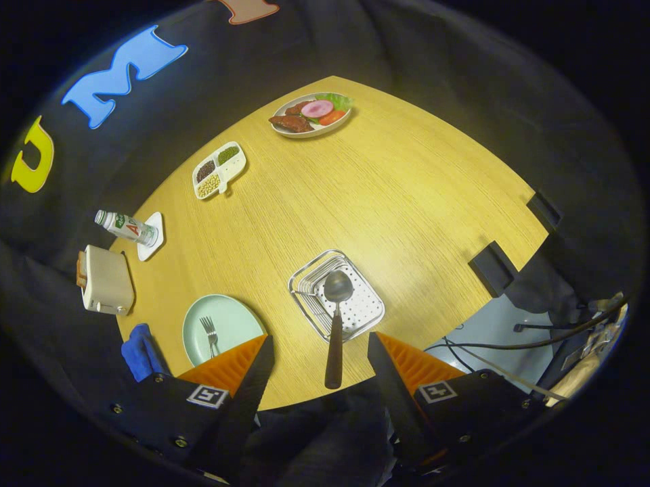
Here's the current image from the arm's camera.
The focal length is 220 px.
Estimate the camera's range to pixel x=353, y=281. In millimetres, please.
302 millimetres
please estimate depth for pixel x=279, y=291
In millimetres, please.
341 millimetres
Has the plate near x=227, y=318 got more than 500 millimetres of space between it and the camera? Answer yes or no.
no
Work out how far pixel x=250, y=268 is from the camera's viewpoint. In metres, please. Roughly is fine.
0.37 metres
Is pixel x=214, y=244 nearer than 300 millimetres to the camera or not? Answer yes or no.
no
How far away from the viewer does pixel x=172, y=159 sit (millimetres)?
564 millimetres
